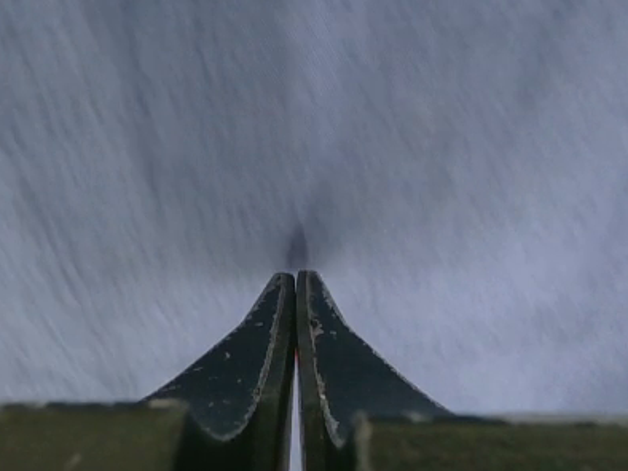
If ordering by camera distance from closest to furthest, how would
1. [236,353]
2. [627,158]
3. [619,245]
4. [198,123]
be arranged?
[236,353] < [198,123] < [627,158] < [619,245]

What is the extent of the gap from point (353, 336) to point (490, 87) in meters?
0.06

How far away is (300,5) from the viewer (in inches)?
3.98

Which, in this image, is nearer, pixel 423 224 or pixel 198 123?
pixel 198 123

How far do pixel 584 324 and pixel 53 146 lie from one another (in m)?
0.15

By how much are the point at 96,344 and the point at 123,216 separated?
0.160 feet

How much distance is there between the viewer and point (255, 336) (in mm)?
102

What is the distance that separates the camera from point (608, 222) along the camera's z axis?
0.501ft

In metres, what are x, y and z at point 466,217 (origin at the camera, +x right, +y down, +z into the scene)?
(0.035, -0.004, 0.145)

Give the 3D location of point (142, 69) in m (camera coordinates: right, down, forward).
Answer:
(-0.030, -0.029, 0.106)

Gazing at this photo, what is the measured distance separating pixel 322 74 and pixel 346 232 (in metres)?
0.04

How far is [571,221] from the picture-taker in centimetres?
15.1

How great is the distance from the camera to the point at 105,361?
0.17 metres

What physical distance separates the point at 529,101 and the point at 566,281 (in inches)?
2.59

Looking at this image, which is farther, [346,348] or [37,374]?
[37,374]

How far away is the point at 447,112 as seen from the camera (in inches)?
4.79

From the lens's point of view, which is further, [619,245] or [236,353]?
[619,245]

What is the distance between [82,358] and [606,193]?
139 millimetres

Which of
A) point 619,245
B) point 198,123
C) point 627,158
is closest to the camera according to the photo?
point 198,123

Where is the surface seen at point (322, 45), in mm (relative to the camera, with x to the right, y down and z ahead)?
(2, -33, 107)

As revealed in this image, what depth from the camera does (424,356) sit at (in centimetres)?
18.7

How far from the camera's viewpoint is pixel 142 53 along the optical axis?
10.4cm

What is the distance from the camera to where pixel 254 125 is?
119 millimetres
